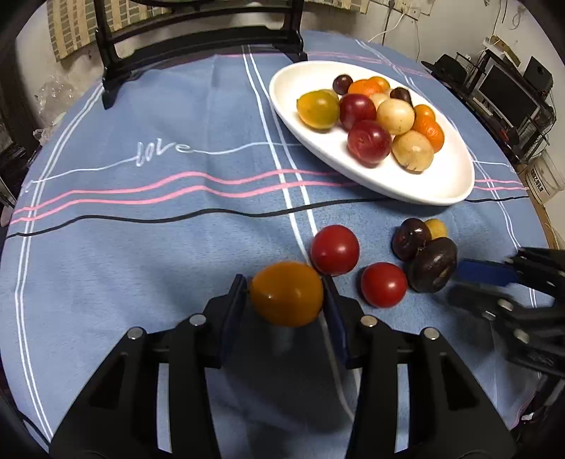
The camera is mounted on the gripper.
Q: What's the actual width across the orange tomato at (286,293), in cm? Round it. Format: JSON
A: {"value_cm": 4}
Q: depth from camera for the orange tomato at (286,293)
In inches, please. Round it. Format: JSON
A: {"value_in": 4}
